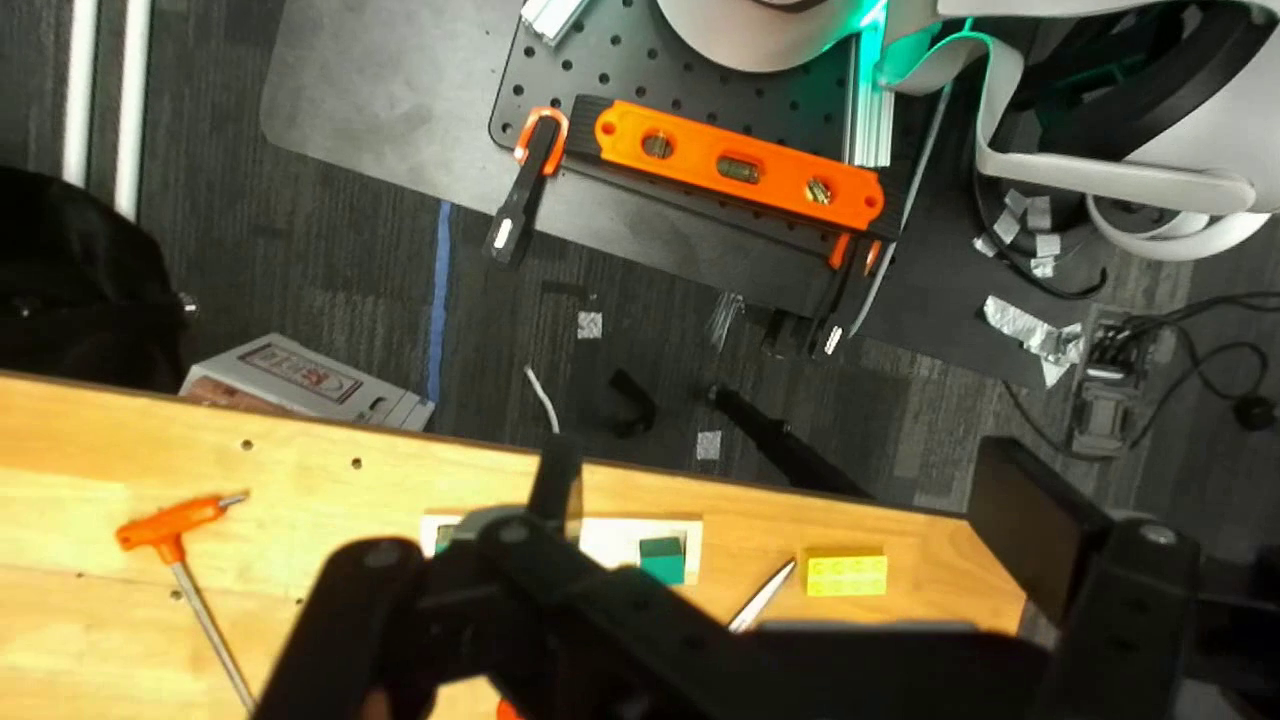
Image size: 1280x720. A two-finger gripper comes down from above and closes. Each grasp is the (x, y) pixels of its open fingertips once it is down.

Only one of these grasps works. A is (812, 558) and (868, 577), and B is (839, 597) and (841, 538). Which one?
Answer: B

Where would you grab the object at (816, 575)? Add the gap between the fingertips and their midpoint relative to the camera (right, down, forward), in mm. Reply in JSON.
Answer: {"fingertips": [[834, 599], [844, 538]], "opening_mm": 52, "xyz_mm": [158, 165, 590]}

